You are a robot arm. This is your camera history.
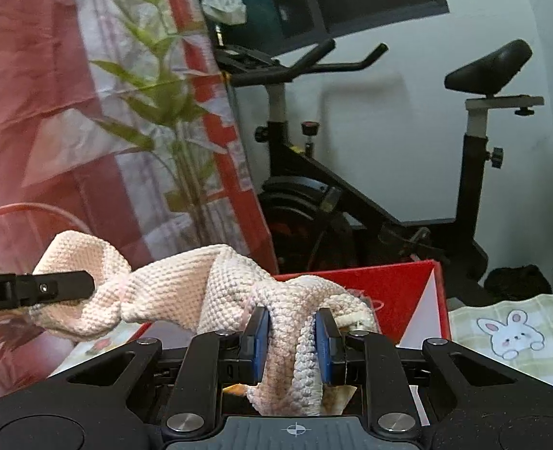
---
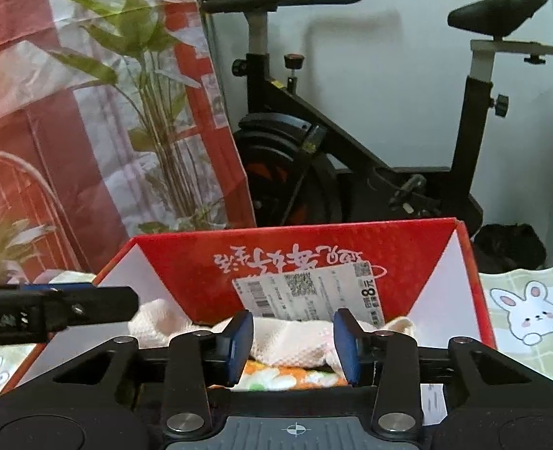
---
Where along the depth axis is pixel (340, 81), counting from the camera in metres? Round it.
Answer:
1.11 metres
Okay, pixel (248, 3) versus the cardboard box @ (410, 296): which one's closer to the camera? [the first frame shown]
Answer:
the cardboard box @ (410, 296)
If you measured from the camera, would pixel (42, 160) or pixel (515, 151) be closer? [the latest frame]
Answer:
pixel (42, 160)
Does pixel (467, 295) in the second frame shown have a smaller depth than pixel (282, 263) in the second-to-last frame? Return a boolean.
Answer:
true
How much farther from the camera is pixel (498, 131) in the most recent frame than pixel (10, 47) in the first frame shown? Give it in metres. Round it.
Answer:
0.41 metres
